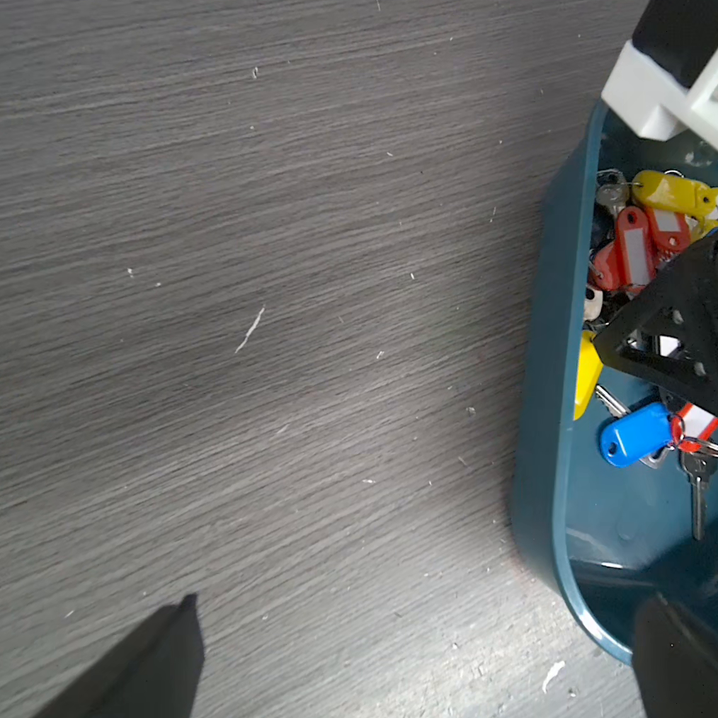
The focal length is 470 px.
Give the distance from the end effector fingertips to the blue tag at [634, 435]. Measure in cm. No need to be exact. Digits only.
20
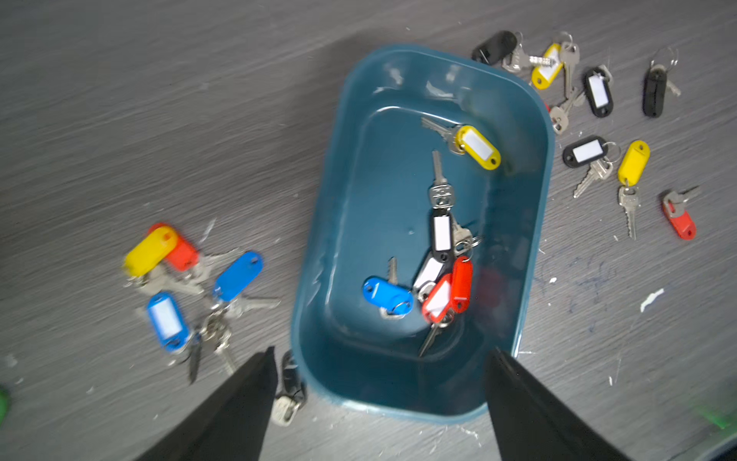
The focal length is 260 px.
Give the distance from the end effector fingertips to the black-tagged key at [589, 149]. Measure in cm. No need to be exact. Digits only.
30
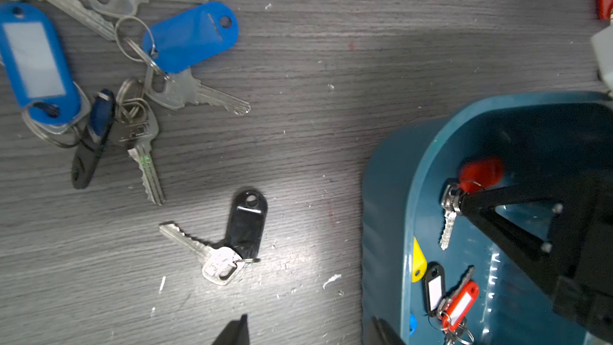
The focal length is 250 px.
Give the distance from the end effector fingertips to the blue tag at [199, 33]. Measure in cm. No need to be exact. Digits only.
14
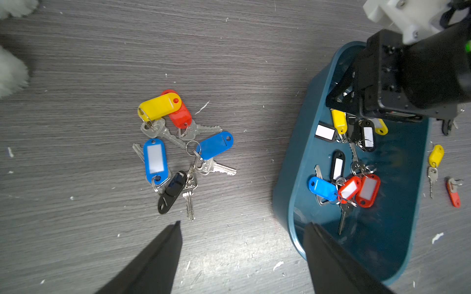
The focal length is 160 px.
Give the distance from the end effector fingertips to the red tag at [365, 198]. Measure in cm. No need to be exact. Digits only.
23
